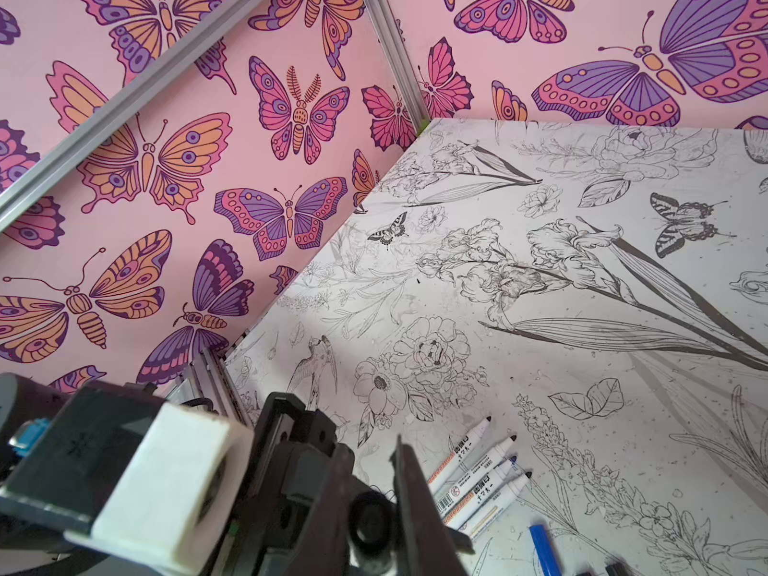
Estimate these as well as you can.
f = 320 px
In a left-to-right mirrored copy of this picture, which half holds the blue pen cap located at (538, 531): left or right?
Left
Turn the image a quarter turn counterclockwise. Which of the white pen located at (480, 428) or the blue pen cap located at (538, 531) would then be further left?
The white pen
